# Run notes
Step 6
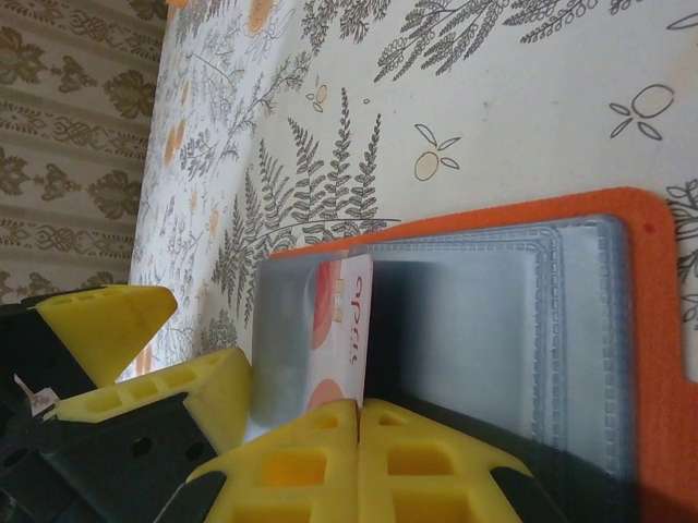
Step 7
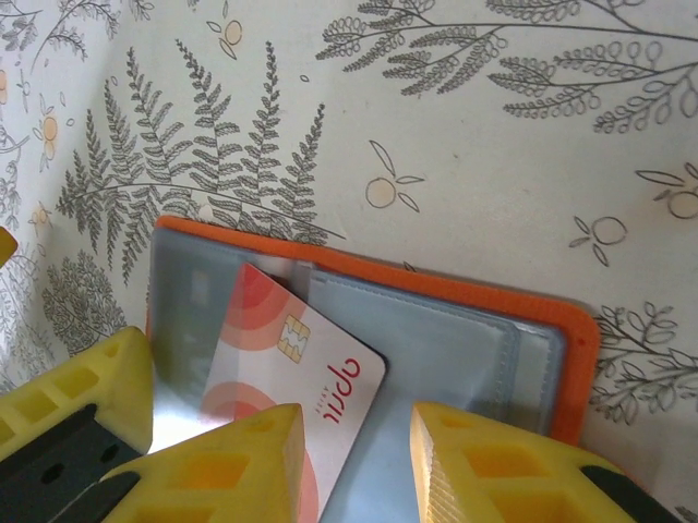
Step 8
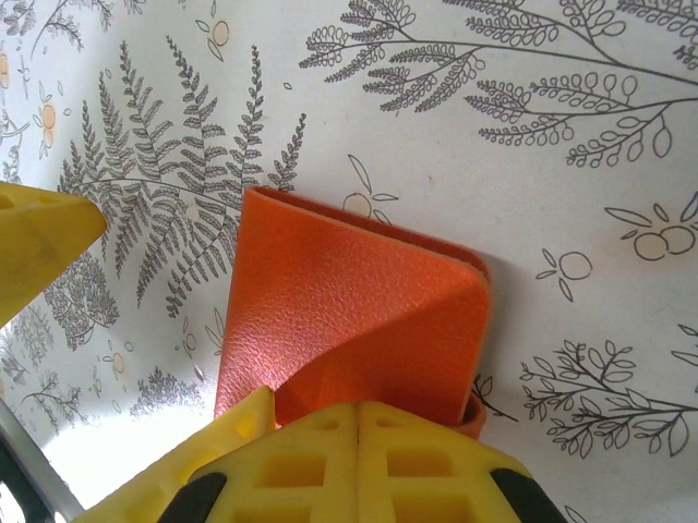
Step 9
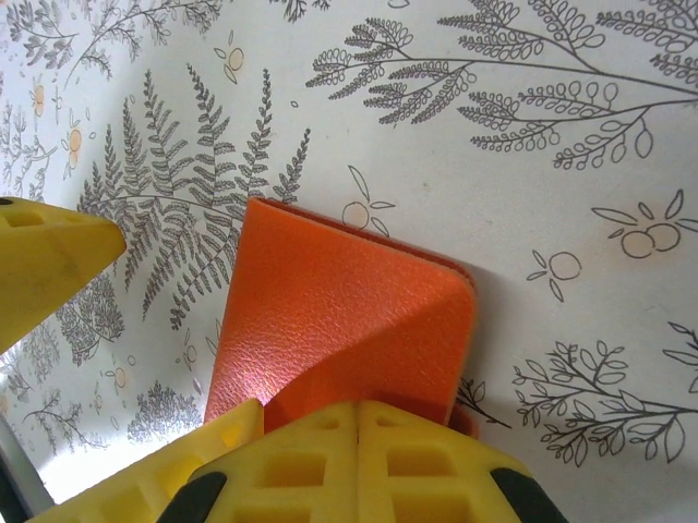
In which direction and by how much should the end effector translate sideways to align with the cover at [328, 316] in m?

Left: 0.007 m

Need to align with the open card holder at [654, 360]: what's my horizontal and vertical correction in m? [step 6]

Right: 0.045 m and up: 0.031 m

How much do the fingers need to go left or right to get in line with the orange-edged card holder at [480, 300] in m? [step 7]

Right: 0.028 m

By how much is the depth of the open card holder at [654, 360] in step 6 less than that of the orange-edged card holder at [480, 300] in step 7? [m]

0.033 m

